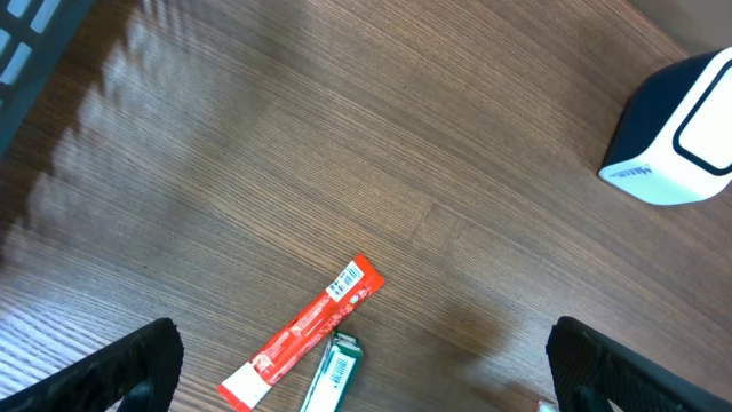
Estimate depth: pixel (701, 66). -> 29.9 centimeters
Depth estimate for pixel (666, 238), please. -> 39.3 centimeters
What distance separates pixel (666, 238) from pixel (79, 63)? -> 56.7 centimeters
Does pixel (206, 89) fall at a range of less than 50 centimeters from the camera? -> yes
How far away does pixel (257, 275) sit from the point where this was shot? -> 30.3 centimeters
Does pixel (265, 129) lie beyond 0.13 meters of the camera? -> yes
